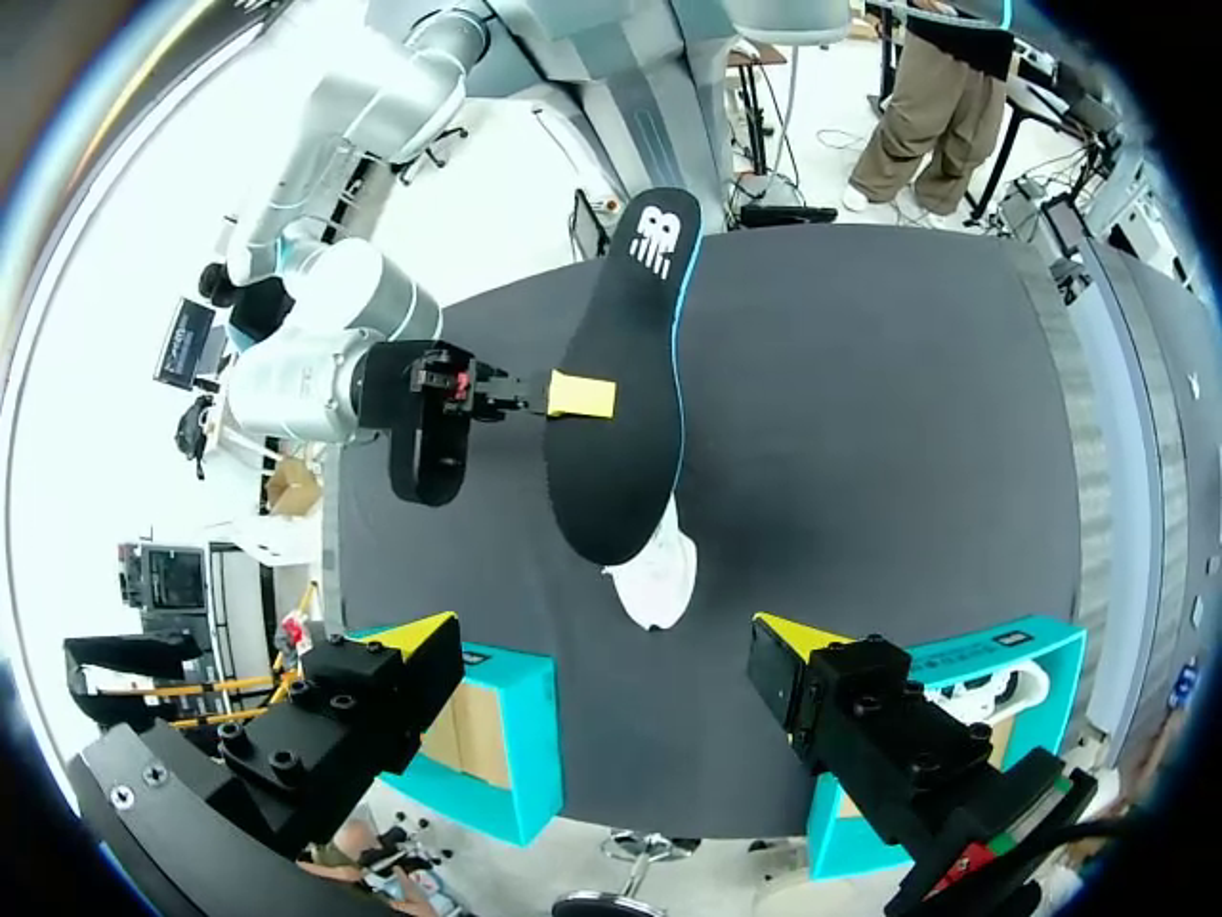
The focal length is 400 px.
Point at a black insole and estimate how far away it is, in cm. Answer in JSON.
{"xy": [613, 469], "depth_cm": 24.6}
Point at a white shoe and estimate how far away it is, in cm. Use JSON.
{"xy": [655, 583], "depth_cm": 47.5}
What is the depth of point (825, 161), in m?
1.244
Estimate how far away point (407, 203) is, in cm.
224.7
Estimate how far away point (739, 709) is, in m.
0.458
